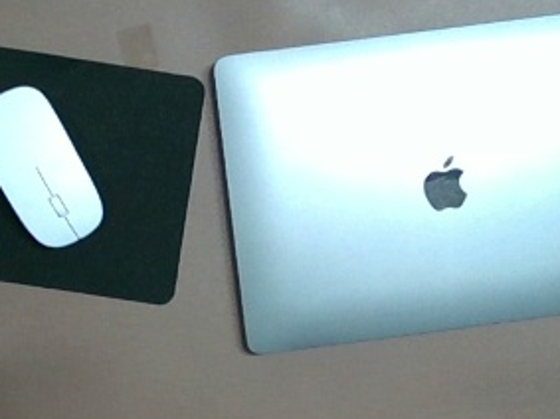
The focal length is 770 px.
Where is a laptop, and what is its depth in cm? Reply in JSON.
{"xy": [452, 178], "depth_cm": 54.0}
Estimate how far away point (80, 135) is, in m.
0.536
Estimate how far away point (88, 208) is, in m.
0.530
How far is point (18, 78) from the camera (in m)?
0.529
